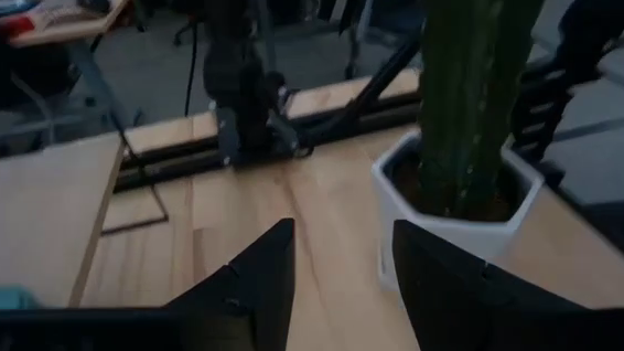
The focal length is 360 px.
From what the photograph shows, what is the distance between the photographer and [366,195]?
1.654 feet

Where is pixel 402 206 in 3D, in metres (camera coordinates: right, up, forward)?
(0.074, -0.026, 0.291)

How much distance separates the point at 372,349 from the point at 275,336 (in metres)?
0.31

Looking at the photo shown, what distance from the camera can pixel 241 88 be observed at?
512 millimetres

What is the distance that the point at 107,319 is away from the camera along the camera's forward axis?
0.04 meters

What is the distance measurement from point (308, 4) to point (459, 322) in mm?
3341

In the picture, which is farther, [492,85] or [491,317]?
[492,85]

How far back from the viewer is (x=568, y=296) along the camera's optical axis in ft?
1.19

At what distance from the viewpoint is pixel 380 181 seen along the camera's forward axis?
0.32 metres

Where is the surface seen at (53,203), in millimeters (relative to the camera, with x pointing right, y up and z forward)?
(-244, -27, 335)

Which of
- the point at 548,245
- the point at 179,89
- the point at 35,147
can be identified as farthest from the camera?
the point at 179,89

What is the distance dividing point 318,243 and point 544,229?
276 millimetres

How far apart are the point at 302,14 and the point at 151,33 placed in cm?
181.8

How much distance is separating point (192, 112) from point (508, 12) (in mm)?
2458

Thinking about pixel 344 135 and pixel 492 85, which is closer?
pixel 492 85

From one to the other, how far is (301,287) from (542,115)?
57.0cm

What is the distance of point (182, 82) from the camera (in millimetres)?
2791

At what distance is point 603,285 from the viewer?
36.9cm

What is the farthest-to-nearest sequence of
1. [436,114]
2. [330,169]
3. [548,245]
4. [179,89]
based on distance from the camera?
[179,89], [330,169], [548,245], [436,114]

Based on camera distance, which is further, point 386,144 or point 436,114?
point 386,144

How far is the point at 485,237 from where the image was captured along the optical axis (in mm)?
272

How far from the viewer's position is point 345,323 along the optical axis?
369 mm

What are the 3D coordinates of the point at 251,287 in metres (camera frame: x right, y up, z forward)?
(-0.011, -0.020, 0.065)
